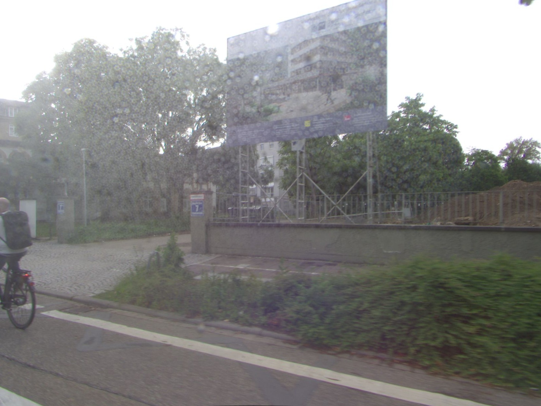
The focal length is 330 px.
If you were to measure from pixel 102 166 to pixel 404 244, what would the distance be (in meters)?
21.4

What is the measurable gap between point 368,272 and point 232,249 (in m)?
4.27

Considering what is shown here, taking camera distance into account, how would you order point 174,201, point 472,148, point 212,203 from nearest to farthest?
point 212,203, point 174,201, point 472,148

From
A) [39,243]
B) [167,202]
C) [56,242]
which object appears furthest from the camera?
[167,202]

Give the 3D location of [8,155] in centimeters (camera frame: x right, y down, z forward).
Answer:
(-2574, -446, 3119)

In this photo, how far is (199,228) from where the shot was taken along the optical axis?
10.7 meters

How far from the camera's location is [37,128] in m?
25.4

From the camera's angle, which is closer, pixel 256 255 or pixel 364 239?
pixel 364 239

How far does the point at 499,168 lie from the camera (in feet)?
251

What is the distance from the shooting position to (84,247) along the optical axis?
12654 millimetres

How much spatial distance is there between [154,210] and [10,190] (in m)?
16.1

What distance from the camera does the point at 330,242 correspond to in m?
8.93

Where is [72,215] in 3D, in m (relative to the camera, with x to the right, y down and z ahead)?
(-8.73, 0.52, 14.12)

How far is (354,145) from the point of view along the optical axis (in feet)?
146

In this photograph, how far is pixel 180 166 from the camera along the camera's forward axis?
20346mm

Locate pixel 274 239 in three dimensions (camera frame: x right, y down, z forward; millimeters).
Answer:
(110, 1003, 9640)

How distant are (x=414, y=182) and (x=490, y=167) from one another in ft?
91.6

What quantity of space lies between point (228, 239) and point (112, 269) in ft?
11.3

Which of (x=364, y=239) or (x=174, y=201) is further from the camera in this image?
(x=174, y=201)

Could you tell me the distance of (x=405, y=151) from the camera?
1303 inches

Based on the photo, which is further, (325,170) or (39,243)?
(325,170)

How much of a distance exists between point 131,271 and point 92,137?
64.0 ft

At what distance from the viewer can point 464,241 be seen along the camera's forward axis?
25.1 ft
